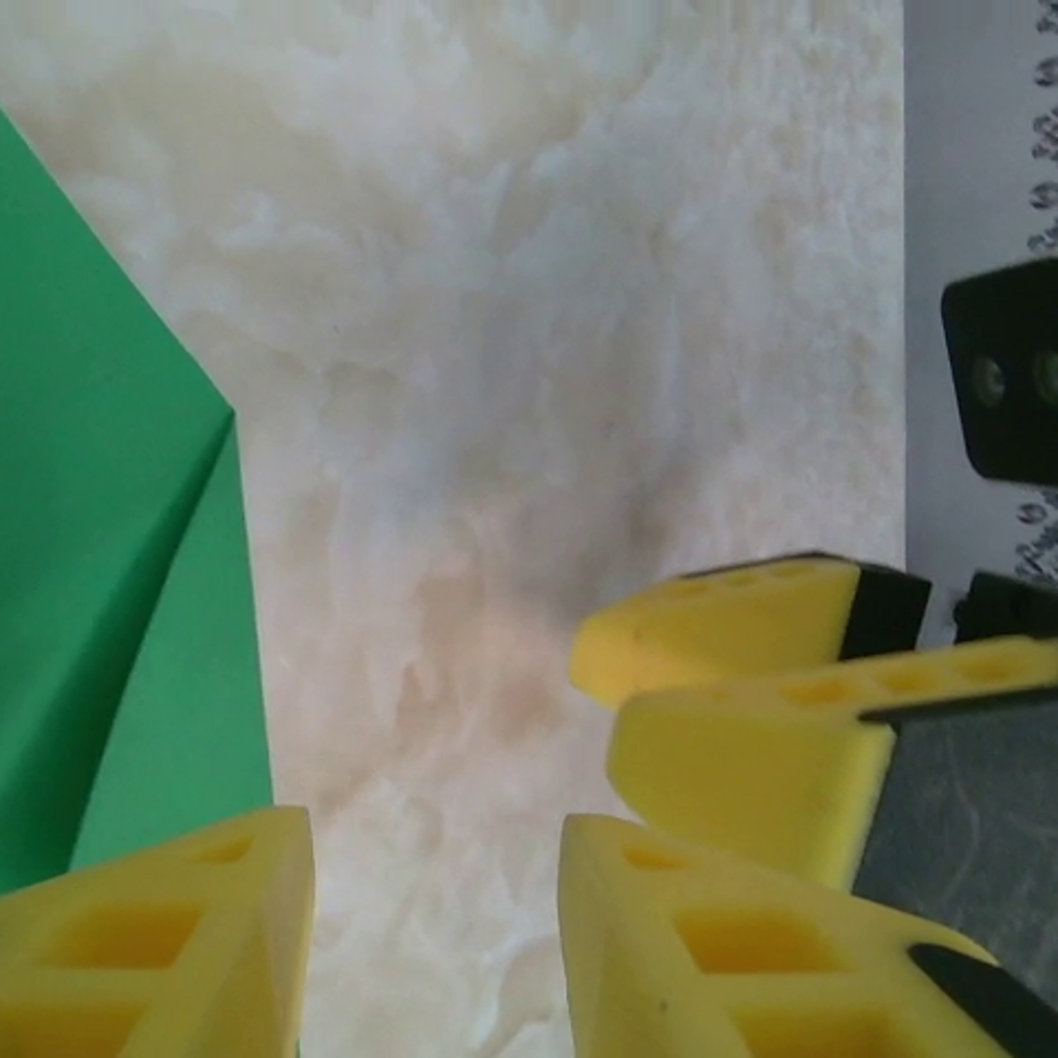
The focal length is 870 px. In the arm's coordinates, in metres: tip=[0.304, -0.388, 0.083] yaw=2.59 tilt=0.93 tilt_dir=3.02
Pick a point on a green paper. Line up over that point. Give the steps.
Green paper: pixel (1, 660)
Spot straight below the gripper: (115, 723)
Error right in the image ≈ -0.016 m
Error up in the image ≈ 0.013 m
Image right, in the arm's axes = (cos(yaw), sin(yaw)) = (cos(2.59), sin(2.59)) = (-0.852, 0.524)
Image up, in the arm's axes = (-sin(yaw), cos(yaw)) = (-0.524, -0.852)
Move = error right · image right + error up · image up = -0.016 · (-0.852, 0.524) + 0.013 · (-0.524, -0.852) = (0.007, -0.019) m
New position = tip + move = (0.304, -0.388) + (0.007, -0.019) = (0.311, -0.407) m
Length of the move = √(0.007² + (-0.019)²) = 0.02025 m
Lined up before moving (within 0.02 m)? 0.02025 ≥ 0.02, so no
